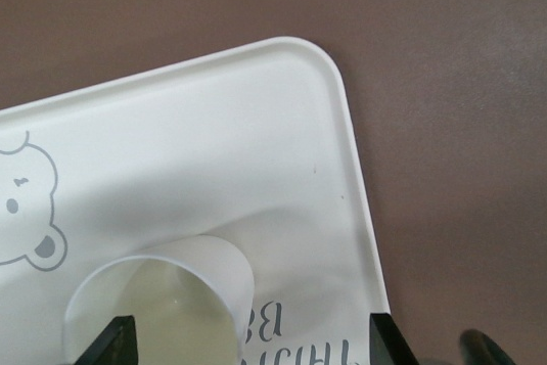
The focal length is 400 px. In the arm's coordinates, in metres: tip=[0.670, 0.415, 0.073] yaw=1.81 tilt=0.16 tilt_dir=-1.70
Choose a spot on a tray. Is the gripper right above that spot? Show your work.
Tray: at (229, 144)
Going straight down, the gripper lands at: (277, 269)
Gap right in the picture: about -0.028 m
Gap up in the picture: about 0.075 m
Picture right, in the arm's axes = (cos(yaw), sin(yaw)) = (cos(1.81), sin(1.81)) = (-0.237, 0.972)
Picture up, in the arm's axes = (-sin(yaw), cos(yaw)) = (-0.972, -0.237)
Move = gap right * picture right + gap up * picture up = -0.028 * (-0.237, 0.972) + 0.075 * (-0.972, -0.237) = (-0.066, -0.045) m
Target = tip + move = (0.670, 0.415) + (-0.066, -0.045) = (0.604, 0.370) m
Length of the move = sqrt((-0.066)^2 + (-0.045)^2) = 0.080 m
Lined up (within 0.02 m)? 0.080 >= 0.02, so no
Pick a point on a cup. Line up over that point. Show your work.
Cup: at (186, 289)
Going straight down, the gripper lands at: (277, 269)
Gap right in the picture: about -0.054 m
Gap up in the picture: about -0.011 m
Picture right, in the arm's axes = (cos(yaw), sin(yaw)) = (cos(1.81), sin(1.81)) = (-0.237, 0.972)
Picture up, in the arm's axes = (-sin(yaw), cos(yaw)) = (-0.972, -0.237)
Move = gap right * picture right + gap up * picture up = -0.054 * (-0.237, 0.972) + (-0.011) * (-0.972, -0.237) = (0.023, -0.050) m
Target = tip + move = (0.670, 0.415) + (0.023, -0.050) = (0.693, 0.365) m
Length of the move = sqrt(0.023^2 + (-0.050)^2) = 0.055 m
Lined up before the move (within 0.02 m)? 0.055 >= 0.02, so no
